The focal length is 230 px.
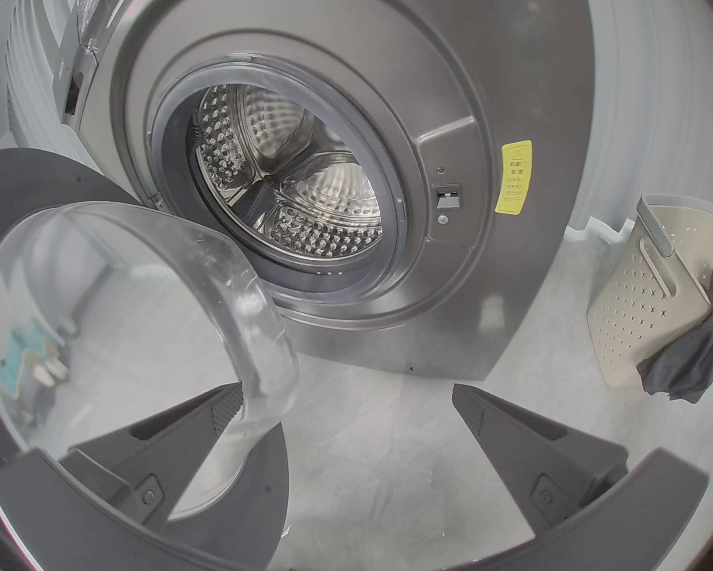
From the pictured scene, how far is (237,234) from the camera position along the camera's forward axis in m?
0.364

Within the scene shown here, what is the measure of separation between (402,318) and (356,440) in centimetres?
35.8

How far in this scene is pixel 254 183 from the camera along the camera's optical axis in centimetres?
51.2

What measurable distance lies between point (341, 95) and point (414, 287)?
0.658ft

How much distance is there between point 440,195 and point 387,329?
23.2 cm

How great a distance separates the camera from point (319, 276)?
0.366 metres

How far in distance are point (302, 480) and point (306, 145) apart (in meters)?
0.776

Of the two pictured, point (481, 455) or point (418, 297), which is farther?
point (481, 455)

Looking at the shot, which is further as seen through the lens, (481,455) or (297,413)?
(297,413)

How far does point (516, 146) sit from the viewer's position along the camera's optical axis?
0.110 metres

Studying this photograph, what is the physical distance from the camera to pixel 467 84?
92mm

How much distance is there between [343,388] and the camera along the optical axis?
561 millimetres

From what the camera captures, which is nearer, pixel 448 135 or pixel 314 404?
pixel 448 135

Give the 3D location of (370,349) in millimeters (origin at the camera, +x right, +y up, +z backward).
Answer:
(29, -123, -435)

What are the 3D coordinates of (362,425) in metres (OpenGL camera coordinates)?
(0.018, -0.331, -0.490)

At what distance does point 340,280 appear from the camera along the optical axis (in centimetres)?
32.7

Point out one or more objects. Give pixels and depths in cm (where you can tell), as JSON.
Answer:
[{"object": "dark grey garment", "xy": [708, 349]}, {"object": "drum", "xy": [299, 182], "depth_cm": 52.4}, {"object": "basket", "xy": [643, 304]}, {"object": "open door", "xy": [54, 304]}]

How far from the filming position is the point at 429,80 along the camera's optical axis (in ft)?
0.323
